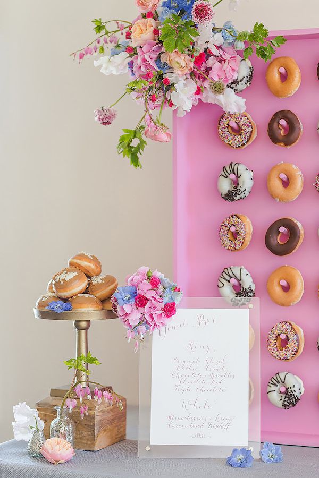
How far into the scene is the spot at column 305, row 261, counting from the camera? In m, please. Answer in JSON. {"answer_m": 1.93}
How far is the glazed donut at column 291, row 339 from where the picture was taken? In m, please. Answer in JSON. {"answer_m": 1.89}
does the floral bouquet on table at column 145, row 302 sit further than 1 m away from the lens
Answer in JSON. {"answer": true}
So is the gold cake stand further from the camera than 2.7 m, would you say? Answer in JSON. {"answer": false}
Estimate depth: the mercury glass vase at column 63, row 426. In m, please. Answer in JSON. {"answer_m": 1.78}
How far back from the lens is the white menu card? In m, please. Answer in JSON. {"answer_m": 1.79}
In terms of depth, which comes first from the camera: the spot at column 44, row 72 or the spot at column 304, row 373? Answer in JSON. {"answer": "spot at column 304, row 373"}
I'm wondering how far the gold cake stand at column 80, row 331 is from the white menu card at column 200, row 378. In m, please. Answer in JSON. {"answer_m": 0.30}
